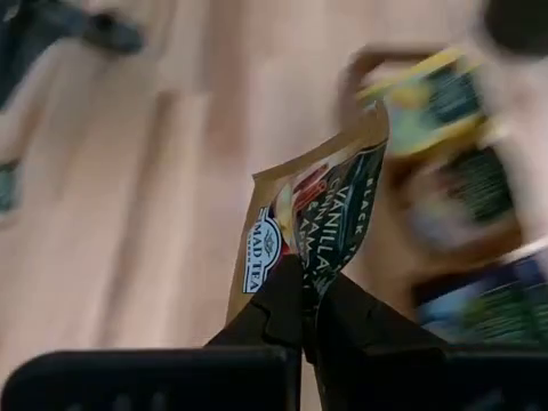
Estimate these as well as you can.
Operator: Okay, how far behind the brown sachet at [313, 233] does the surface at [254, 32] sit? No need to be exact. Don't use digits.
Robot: twenty-five centimetres
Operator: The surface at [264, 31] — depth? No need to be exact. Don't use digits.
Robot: thirty-six centimetres
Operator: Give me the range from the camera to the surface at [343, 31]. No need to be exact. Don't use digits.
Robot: thirty-six centimetres
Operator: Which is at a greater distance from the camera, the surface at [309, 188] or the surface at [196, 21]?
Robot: the surface at [196, 21]
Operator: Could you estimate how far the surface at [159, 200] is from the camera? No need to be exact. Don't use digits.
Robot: twenty-seven centimetres
